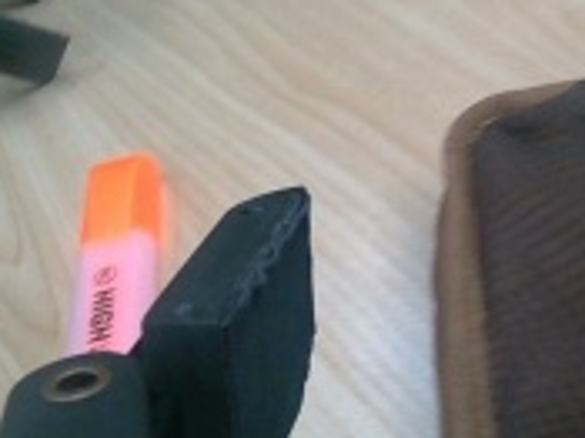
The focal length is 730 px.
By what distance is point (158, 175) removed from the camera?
0.28 meters

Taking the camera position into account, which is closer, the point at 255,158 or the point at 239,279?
the point at 239,279

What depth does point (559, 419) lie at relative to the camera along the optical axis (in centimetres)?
14.5

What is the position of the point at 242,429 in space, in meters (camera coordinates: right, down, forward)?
(-0.005, 0.021, 0.074)

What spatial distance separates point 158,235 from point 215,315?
192 mm

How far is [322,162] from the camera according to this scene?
0.27 meters

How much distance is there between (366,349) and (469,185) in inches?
2.31

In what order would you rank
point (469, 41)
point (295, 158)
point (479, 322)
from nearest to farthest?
point (479, 322) → point (295, 158) → point (469, 41)

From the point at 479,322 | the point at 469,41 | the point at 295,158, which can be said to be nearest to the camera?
the point at 479,322

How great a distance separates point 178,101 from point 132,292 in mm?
112

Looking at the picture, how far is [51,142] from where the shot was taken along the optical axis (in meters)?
0.32

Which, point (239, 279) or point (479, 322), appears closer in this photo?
point (239, 279)

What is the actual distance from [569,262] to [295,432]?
8.9 centimetres

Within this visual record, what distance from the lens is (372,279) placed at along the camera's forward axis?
0.23m

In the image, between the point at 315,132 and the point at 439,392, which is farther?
the point at 315,132

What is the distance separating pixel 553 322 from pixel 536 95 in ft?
0.25

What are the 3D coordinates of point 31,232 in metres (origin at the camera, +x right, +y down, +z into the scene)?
(-0.091, 0.004, 0.287)

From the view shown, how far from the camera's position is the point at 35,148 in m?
0.32

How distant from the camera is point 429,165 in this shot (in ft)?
0.85

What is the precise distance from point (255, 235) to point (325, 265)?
15.3 centimetres

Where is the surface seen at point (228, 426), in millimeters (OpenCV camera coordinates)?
(-6, 20, 74)

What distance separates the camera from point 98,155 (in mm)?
309

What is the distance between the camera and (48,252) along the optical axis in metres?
0.28
